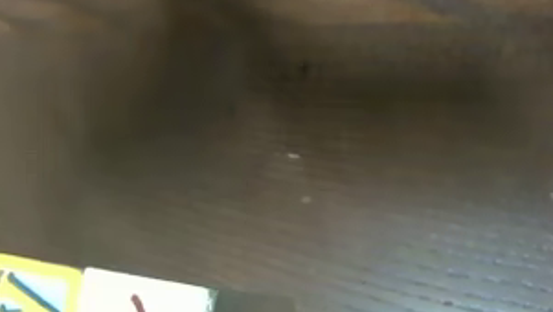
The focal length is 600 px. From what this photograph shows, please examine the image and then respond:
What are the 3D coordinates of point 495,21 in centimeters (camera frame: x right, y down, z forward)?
(6.9, -4.3, 19.5)

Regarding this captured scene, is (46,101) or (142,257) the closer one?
(142,257)

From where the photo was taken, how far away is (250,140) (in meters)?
0.25

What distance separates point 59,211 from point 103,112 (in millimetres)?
61

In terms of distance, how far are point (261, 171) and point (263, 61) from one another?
0.04 m

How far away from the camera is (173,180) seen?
0.27 m

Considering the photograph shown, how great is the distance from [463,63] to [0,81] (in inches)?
11.15

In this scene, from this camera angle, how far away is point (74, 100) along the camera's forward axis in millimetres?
317

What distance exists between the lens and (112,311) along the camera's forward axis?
0.10 metres

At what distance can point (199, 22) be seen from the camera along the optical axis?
269mm

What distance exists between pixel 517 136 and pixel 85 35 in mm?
226

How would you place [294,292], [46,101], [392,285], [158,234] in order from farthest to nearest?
[46,101]
[158,234]
[294,292]
[392,285]

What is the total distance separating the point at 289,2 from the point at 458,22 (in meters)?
0.07

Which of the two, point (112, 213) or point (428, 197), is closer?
point (428, 197)

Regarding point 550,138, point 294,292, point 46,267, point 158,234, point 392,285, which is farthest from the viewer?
point 158,234

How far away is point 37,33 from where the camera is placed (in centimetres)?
34.2

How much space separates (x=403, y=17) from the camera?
0.698 ft

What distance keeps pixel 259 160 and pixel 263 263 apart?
0.135ft

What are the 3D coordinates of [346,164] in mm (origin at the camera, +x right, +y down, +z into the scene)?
(25, 3, 220)

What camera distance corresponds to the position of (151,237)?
27.4cm

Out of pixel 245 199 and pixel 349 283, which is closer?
pixel 349 283

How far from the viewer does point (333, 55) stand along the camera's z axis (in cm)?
22.7

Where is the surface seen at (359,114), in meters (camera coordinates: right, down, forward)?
(0.030, -0.015, 0.219)
